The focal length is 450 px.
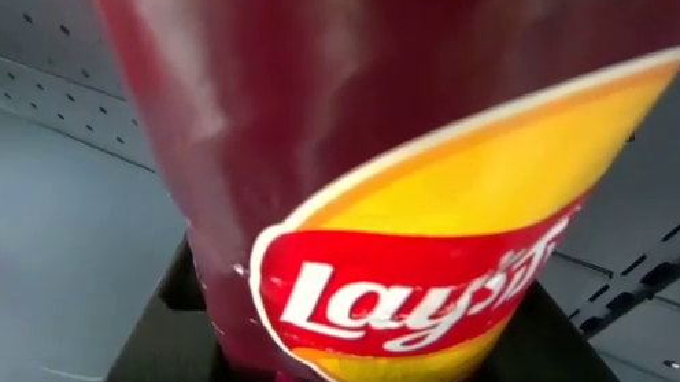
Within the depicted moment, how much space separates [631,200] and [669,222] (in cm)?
1.2

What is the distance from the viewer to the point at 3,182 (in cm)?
28.0

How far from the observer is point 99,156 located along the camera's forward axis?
293 mm

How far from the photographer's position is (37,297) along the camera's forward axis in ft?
0.767

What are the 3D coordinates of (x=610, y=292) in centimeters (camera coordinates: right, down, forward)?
(9.3, 3.5, 16.3)

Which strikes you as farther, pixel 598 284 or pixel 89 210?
pixel 89 210

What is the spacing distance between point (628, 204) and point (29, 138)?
1.148ft

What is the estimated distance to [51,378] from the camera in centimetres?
20.9

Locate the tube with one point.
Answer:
(387, 147)

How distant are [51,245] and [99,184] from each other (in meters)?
0.049

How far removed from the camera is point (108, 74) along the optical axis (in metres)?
0.231

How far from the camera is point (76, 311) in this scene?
0.754 feet

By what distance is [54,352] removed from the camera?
21.6 centimetres

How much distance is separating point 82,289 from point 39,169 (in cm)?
10.5

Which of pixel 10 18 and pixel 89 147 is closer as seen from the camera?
pixel 10 18

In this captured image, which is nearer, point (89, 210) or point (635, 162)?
point (635, 162)

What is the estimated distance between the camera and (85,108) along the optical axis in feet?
0.875

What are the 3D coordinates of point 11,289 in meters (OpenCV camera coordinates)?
(-0.184, 0.055, 0.236)
